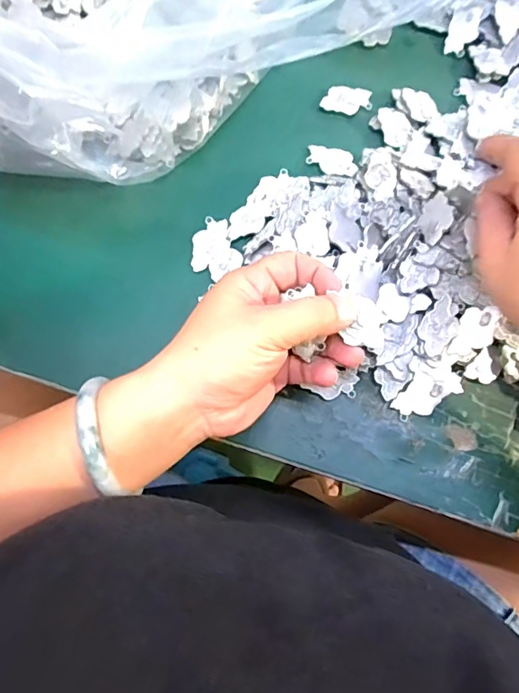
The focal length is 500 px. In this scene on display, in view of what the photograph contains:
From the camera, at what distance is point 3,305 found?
33.2 centimetres

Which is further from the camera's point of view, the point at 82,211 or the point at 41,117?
the point at 82,211

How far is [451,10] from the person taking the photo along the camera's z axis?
1.266 ft

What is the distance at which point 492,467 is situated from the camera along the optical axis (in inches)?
12.36

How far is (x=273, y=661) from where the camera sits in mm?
163

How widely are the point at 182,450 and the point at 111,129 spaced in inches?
8.91

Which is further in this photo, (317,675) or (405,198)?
(405,198)

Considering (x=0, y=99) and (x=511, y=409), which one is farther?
(x=511, y=409)

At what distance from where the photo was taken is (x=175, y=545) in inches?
7.76

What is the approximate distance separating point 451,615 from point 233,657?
90 mm

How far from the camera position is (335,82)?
378mm

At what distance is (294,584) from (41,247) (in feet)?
0.902

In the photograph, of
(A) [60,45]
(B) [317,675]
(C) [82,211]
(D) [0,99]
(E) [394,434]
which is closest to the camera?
(B) [317,675]

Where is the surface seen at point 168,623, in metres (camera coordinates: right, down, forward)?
(-0.030, 0.092, 0.166)

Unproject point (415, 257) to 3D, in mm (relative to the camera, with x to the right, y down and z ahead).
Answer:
(98, -56, 315)

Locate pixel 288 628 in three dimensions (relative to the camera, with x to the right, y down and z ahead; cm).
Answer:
(1.0, 10.0, 17.7)

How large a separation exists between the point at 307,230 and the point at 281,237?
0.017 metres

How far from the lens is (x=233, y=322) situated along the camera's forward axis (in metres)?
0.244

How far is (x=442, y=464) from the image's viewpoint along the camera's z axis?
1.033 ft

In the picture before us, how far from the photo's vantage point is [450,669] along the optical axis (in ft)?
0.569

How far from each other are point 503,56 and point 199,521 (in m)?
0.393

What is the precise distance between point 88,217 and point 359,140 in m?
0.202

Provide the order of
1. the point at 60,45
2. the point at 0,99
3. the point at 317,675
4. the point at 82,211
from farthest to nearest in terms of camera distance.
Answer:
1. the point at 82,211
2. the point at 0,99
3. the point at 60,45
4. the point at 317,675
